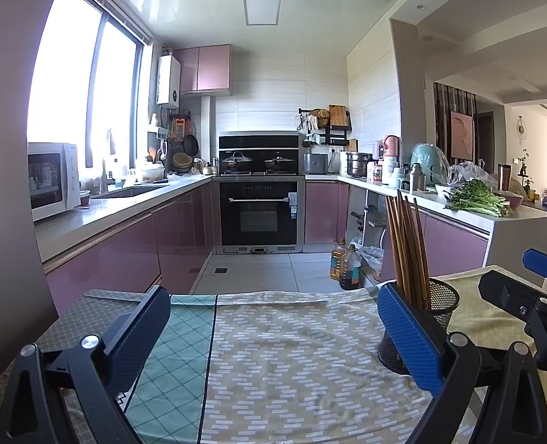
From the viewpoint of this photo, the cup @ column 442, row 311 is 22 cm away.
The camera sees the oven @ column 259, row 214 at a depth of 252 cm.
Straight-line distance, the oven @ column 259, row 214 to the cup @ column 442, row 311: 233 cm.
The surface at column 247, row 223 is more remote from the camera than the surface at column 138, row 174 by 62 cm.
